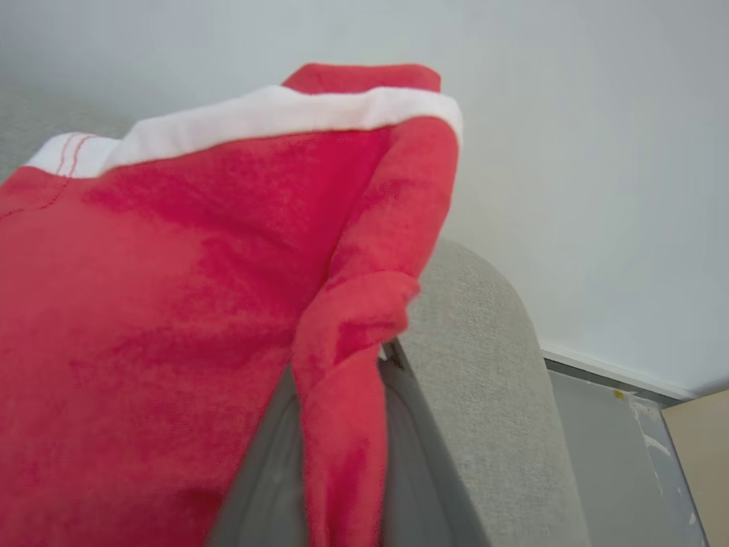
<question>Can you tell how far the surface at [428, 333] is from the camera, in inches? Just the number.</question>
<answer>9</answer>
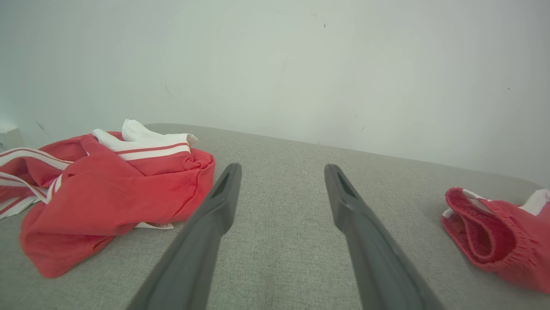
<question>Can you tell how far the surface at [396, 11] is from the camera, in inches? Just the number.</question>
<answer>19</answer>
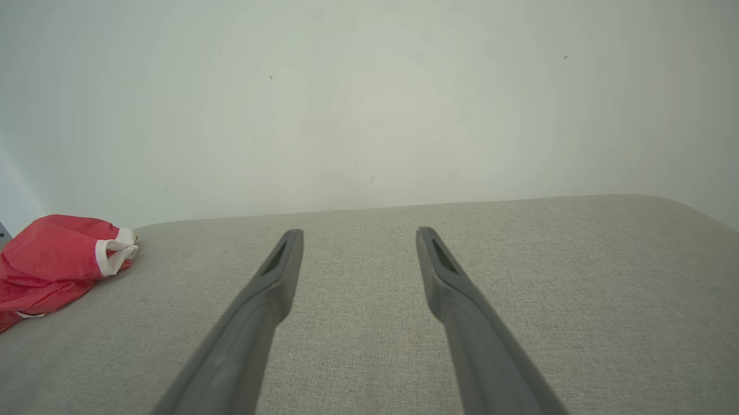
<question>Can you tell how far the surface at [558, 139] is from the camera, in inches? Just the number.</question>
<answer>22</answer>
